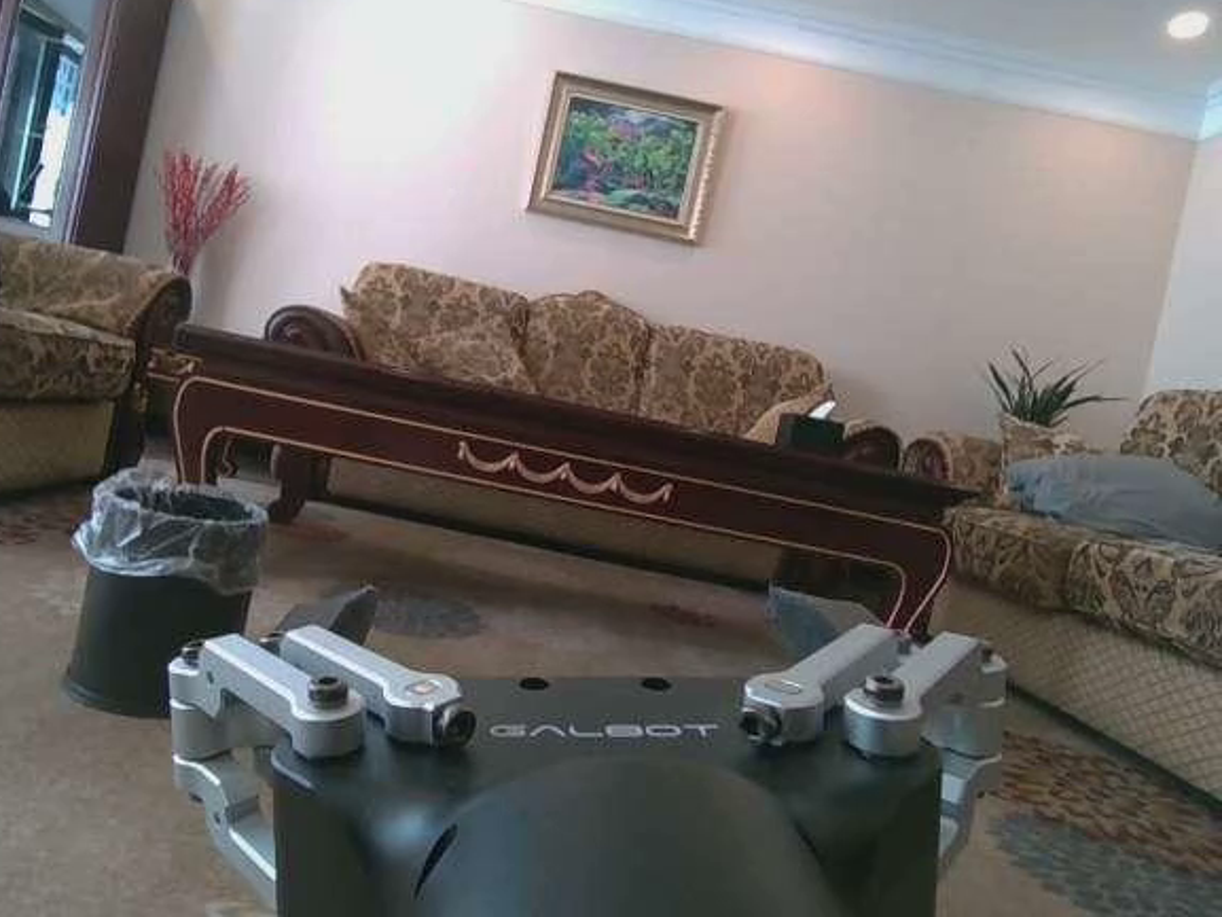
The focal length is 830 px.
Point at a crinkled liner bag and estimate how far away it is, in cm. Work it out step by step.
Position in the image: (155, 526)
Opposite edges: (91, 515), (262, 546)
Apparent size = √((262 − 91)² + (546 − 515)²) = 174 px
Actual size ≈ 21.8 cm
Distance = focal length × actual size ÷ apparent size = 830 × 21.8 ÷ 174 = 104.0 cm
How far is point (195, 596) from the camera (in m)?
1.054
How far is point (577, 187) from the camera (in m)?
3.782
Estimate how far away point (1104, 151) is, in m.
3.768
